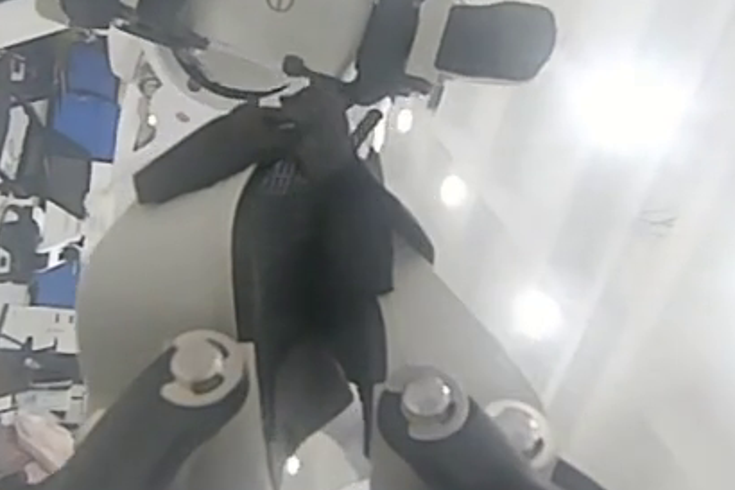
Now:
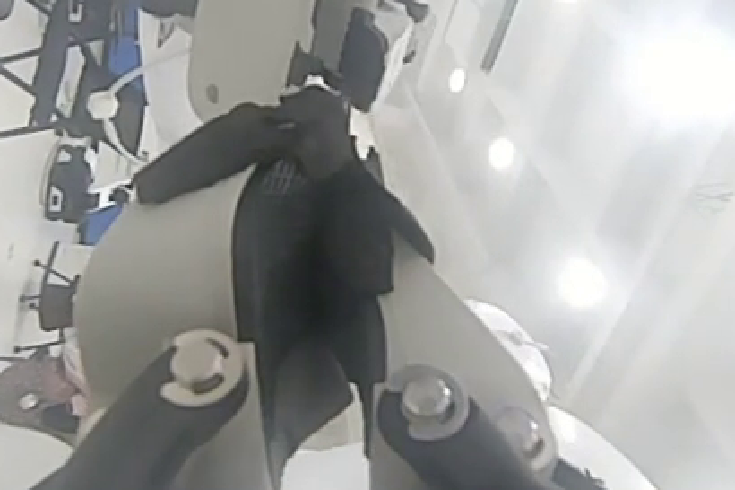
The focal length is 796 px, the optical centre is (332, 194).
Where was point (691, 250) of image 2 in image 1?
[641, 276]
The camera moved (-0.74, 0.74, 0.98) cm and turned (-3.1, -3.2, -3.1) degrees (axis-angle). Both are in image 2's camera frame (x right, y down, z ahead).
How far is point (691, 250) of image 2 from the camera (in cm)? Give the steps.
Match in image 1: (641, 276)
Lens distortion: small
Without the rotation = (641, 276) rotated by (3.1, 3.2, 3.1) degrees = (688, 252)
Shift in x = 688 − 691 = -3 px, too small to triangulate
Depth by eye ≈ 425.1 cm
